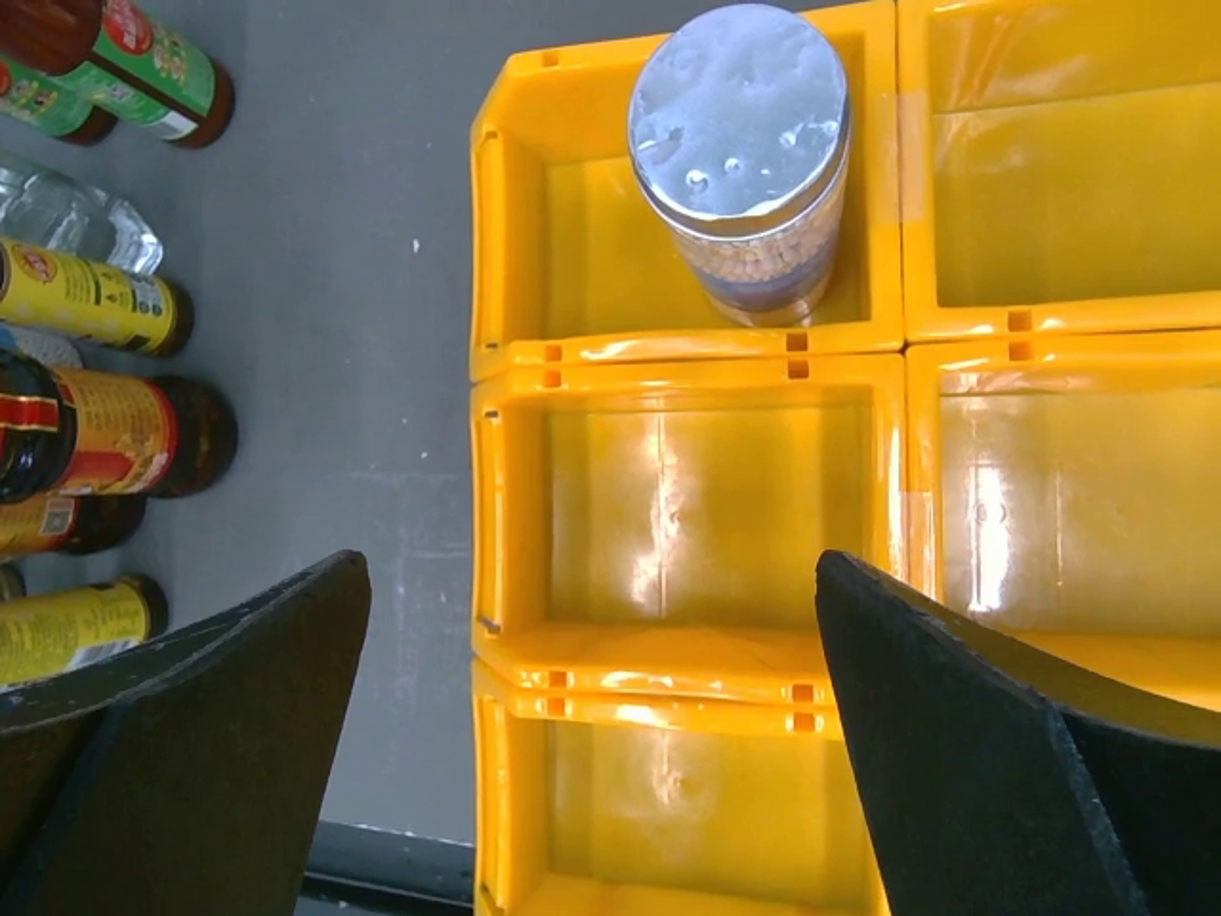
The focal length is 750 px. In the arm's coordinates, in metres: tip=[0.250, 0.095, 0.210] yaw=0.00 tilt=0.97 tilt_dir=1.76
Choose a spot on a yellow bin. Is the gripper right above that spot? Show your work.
Yellow bin: pixel (662, 500)
Where the gripper would land: (711, 539)
Gap right in the picture ≈ -0.022 m
Gap up in the picture ≈ 0.018 m
Picture right, in the arm's axes = (cos(yaw), sin(yaw)) = (cos(0.00), sin(0.00)) = (1.000, 0.000)
Picture up, in the arm's axes = (-sin(yaw), cos(yaw)) = (0.000, 1.000)
Move = gap right × picture right + gap up × picture up = -0.022 × (1.000, 0.000) + 0.018 × (0.000, 1.000) = (-0.022, 0.018) m
Goal = tip + move = (0.250, 0.095) + (-0.022, 0.018) = (0.228, 0.113) m
Distance to move = √((-0.022)² + 0.018²) = 0.028 m
Lined up (within 0.02 m)? 0.028 ≥ 0.02, so no
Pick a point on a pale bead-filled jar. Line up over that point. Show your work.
Pale bead-filled jar: pixel (739, 115)
Where the gripper would land: (711, 539)
Gap right in the picture ≈ 0.026 m
Gap up in the picture ≈ 0.112 m
Picture right, in the arm's axes = (cos(yaw), sin(yaw)) = (cos(0.00), sin(0.00)) = (1.000, 0.000)
Picture up, in the arm's axes = (-sin(yaw), cos(yaw)) = (0.000, 1.000)
Move = gap right × picture right + gap up × picture up = 0.026 × (1.000, 0.000) + 0.112 × (0.000, 1.000) = (0.026, 0.112) m
Goal = tip + move = (0.250, 0.095) + (0.026, 0.112) = (0.276, 0.207) m
Distance to move = √(0.026² + 0.112²) = 0.115 m
Lined up before moving (within 0.02 m)? 0.115 ≥ 0.02, so no
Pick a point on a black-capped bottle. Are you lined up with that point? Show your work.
Black-capped bottle: pixel (86, 434)
Where the gripper would land: (711, 539)
Gap right in the picture ≈ -0.256 m
Gap up in the picture ≈ 0.044 m
Picture right, in the arm's axes = (cos(yaw), sin(yaw)) = (cos(0.00), sin(0.00)) = (1.000, 0.000)
Picture up, in the arm's axes = (-sin(yaw), cos(yaw)) = (0.000, 1.000)
Move = gap right × picture right + gap up × picture up = -0.256 × (1.000, 0.000) + 0.044 × (0.000, 1.000) = (-0.256, 0.044) m
Goal = tip + move = (0.250, 0.095) + (-0.256, 0.044) = (-0.006, 0.139) m
Distance to move = √((-0.256)² + 0.044²) = 0.260 m
Lined up (within 0.02 m)? 0.260 ≥ 0.02, so no
